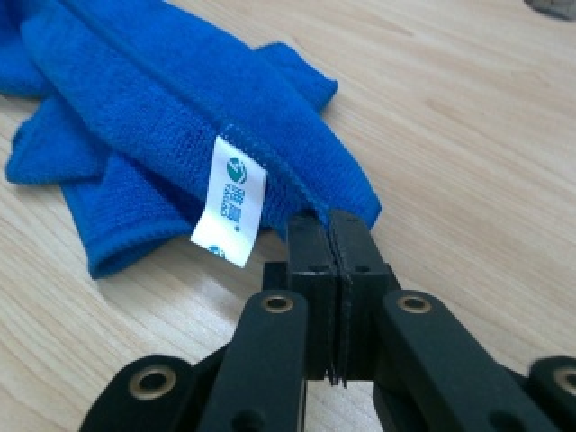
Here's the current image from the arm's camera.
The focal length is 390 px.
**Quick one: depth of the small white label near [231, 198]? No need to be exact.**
About 11 centimetres from the camera.

